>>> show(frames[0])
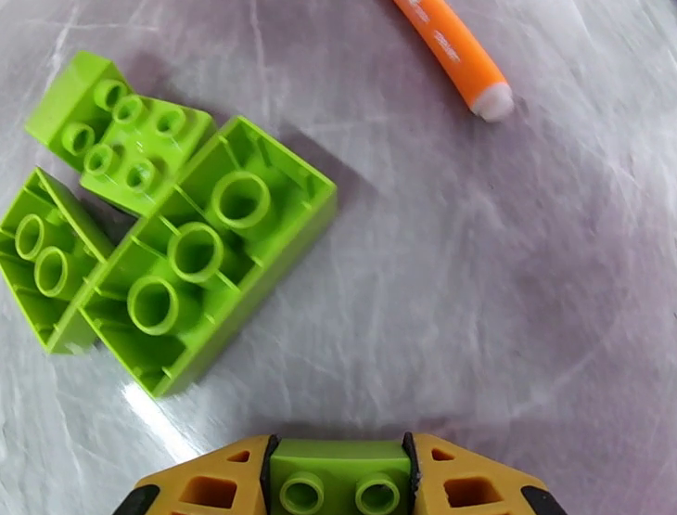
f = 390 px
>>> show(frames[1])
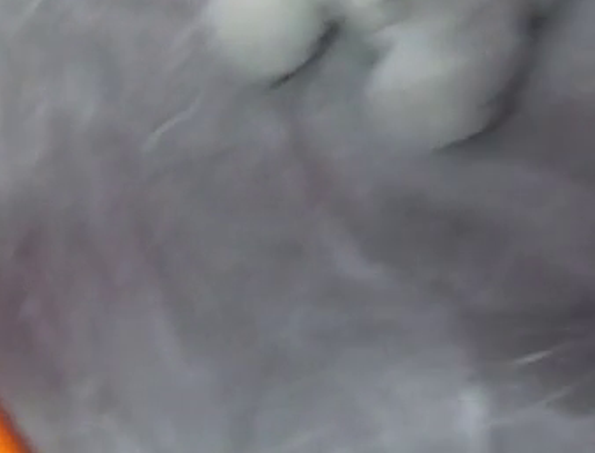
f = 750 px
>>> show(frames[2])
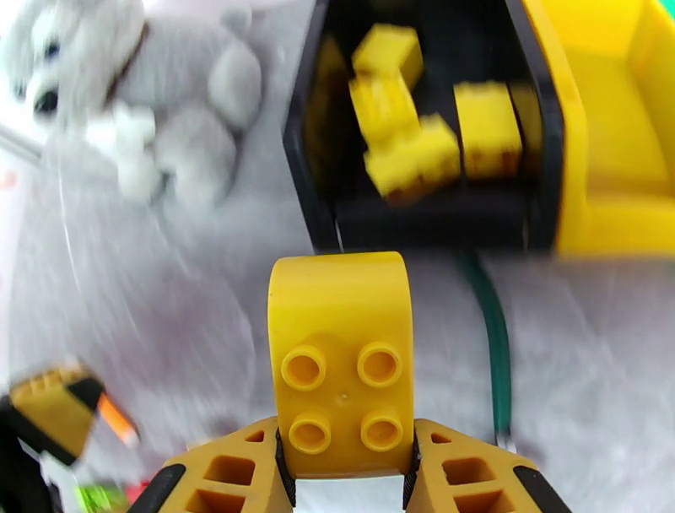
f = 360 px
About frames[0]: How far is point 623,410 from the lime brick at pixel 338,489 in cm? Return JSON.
{"answer_cm": 9.8}
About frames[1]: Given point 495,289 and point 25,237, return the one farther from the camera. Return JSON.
{"answer": "point 25,237"}
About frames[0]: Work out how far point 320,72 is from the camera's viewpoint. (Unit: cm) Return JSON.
{"answer_cm": 11.9}
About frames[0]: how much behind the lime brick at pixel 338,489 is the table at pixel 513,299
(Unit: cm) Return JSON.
{"answer_cm": 3.4}
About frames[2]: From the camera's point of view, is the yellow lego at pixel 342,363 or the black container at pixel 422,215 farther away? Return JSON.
{"answer": "black container"}
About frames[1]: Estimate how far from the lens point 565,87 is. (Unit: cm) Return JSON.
{"answer_cm": 26.3}
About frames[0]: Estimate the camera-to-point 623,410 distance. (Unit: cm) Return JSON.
{"answer_cm": 9.4}
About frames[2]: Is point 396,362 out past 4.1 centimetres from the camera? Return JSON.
{"answer": true}
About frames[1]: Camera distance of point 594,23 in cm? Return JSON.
{"answer_cm": 26.9}
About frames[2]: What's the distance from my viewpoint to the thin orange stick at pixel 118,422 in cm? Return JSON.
{"answer_cm": 22.7}
